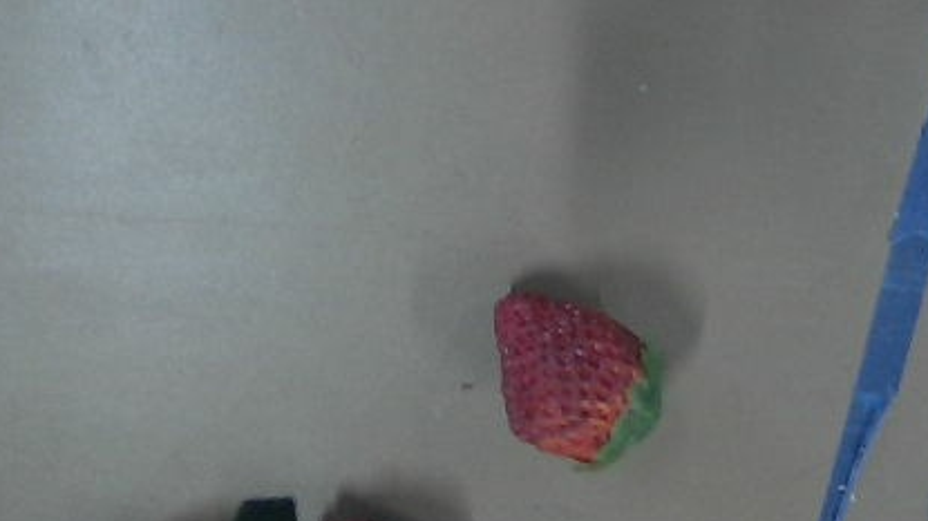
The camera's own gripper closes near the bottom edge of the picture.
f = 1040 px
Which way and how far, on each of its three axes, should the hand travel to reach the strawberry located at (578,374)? Left by 3 mm / up by 8 mm / forward by 45 mm
